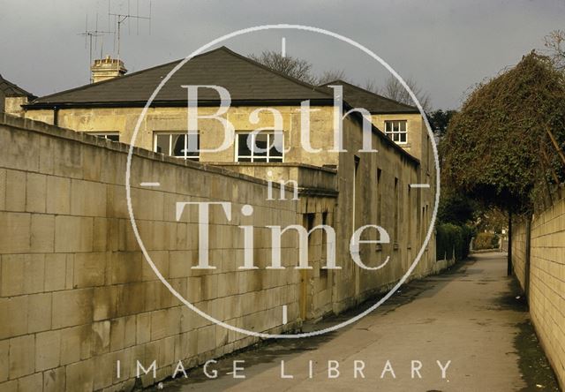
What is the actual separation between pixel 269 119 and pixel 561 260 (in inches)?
529

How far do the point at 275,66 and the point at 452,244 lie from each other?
17.5 meters

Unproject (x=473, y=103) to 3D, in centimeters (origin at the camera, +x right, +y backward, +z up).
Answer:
(436, -1916, 211)

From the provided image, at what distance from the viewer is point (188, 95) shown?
77.3ft

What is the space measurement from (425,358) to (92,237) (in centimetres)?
660

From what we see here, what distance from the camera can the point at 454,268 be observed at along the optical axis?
50875 millimetres

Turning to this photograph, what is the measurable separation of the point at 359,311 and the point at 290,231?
21.4ft

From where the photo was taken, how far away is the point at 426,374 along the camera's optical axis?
11.7 m

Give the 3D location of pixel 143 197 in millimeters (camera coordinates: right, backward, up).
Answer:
(-1686, -10172, -16)

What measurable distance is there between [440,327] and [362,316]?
336 cm

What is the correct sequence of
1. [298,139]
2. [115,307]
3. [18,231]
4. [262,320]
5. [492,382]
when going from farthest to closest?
[298,139]
[262,320]
[492,382]
[115,307]
[18,231]

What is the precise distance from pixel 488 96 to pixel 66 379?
12999mm

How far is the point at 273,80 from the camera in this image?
79.0ft

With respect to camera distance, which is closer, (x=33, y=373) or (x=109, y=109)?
(x=33, y=373)

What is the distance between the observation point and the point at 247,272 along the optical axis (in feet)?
46.1

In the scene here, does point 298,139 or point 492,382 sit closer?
point 492,382

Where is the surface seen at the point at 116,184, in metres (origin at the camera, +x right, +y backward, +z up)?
(-1.89, -9.52, 0.14)

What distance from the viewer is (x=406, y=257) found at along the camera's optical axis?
3572 cm

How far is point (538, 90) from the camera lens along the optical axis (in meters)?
17.6

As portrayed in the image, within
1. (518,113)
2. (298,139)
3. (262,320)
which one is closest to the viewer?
(262,320)

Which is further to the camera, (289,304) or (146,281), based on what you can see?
(289,304)

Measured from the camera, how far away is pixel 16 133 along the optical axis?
24.7ft

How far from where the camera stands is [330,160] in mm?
21438
